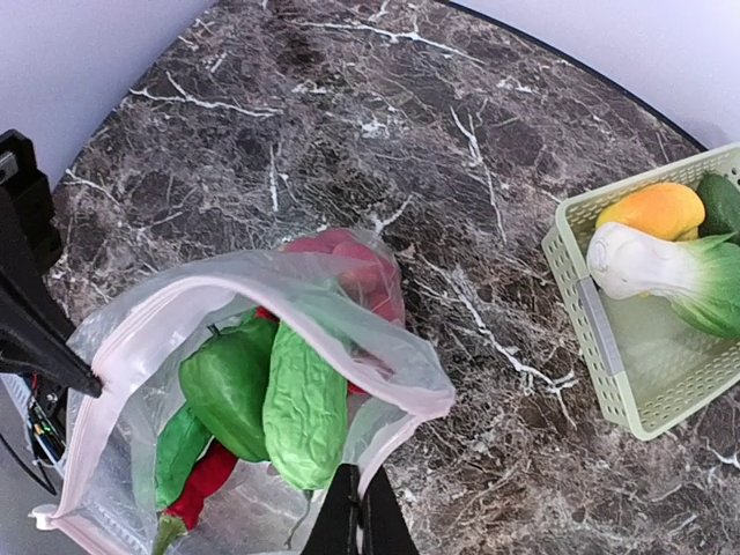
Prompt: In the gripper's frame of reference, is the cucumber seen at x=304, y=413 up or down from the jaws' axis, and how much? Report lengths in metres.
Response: Move 0.042 m down.

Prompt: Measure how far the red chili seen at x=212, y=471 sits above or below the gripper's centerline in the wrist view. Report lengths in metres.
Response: Approximately 0.111 m down.

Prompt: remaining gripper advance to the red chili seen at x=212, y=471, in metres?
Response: Something like 0.078 m.

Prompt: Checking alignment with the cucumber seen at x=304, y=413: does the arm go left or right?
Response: Left for the cucumber seen at x=304, y=413.

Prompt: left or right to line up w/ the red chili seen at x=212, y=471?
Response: My answer: left.

